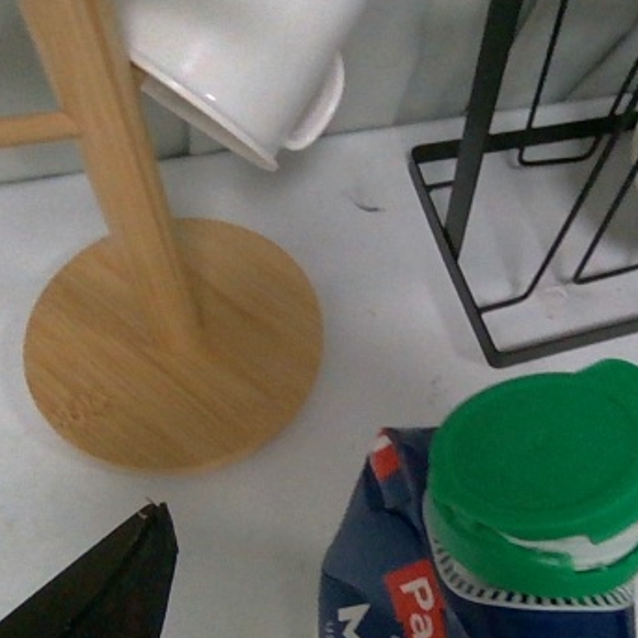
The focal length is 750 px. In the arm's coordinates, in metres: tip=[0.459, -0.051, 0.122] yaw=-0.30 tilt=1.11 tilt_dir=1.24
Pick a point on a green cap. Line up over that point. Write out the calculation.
Green cap: at (547, 465)
Spot straight below the gripper: (463, 511)
Gap right in the image ≈ 0.009 m
Gap up in the image ≈ 0.002 m
Image right, in the arm's axes = (cos(yaw), sin(yaw)) = (cos(-0.30), sin(-0.30)) = (0.955, -0.296)
Image up, in the arm's axes = (-sin(yaw), cos(yaw)) = (0.296, 0.955)
Move = gap right · image right + gap up · image up = 0.009 · (0.955, -0.296) + 0.002 · (0.296, 0.955) = (0.009, -0.001) m
Target = tip + move = (0.459, -0.051) + (0.009, -0.001) = (0.468, -0.052) m
Length of the move = √(0.009² + (-0.001)²) = 0.009 m
Lined up already (within 0.02 m)? 0.009 < 0.02, so yes
